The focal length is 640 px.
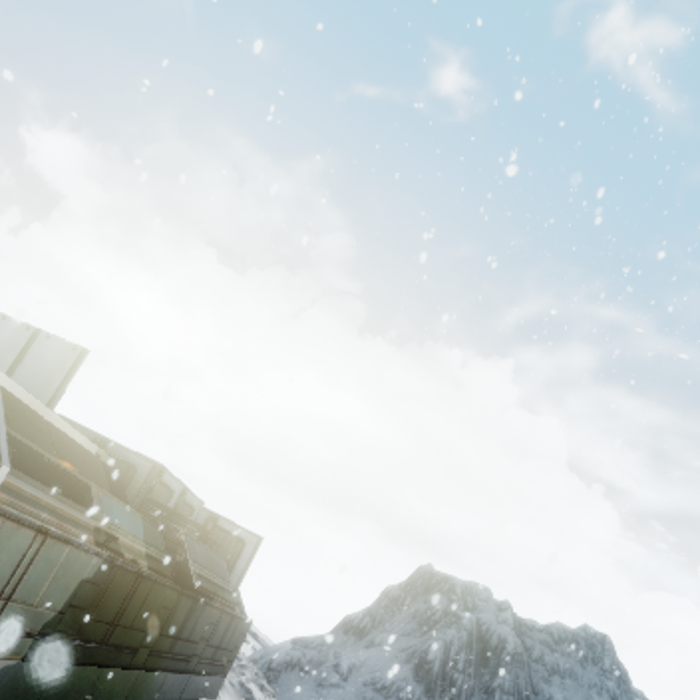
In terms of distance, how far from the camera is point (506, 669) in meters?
34.0

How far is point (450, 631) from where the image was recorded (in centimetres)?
3492

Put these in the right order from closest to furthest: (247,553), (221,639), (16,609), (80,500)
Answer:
1. (16,609)
2. (80,500)
3. (221,639)
4. (247,553)

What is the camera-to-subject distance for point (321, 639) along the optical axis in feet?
124

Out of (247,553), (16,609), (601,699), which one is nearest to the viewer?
(16,609)

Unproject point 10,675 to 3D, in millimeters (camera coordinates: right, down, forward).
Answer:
(-4957, 4780, 8385)

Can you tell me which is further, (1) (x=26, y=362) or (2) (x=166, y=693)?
(1) (x=26, y=362)

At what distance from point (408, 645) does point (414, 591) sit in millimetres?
4031

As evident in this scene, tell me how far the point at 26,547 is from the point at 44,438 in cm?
365

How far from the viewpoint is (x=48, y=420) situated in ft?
39.7

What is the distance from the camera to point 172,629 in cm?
1361

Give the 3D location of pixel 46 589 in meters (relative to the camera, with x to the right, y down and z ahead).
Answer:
(-4.47, 3.55, 8.58)

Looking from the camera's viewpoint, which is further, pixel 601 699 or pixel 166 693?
pixel 601 699

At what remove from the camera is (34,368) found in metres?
16.4

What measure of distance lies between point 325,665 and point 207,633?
64.7 feet

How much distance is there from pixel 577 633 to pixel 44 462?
34437 mm

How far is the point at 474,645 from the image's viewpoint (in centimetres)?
3448

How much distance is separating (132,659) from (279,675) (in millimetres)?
21745

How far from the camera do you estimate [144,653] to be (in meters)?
12.6

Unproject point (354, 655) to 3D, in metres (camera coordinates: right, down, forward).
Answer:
(-0.01, 16.82, 34.80)

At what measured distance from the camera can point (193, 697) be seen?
16.7 metres

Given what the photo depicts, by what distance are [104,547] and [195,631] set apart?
235 inches
